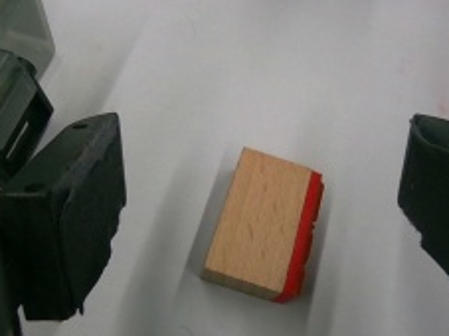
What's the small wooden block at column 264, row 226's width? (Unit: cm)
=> About 2.5 centimeters, judging by the image.
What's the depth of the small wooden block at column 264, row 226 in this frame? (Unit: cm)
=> About 11.1 centimeters from the camera.
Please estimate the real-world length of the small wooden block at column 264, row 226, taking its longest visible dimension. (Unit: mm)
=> 36 millimeters or so.
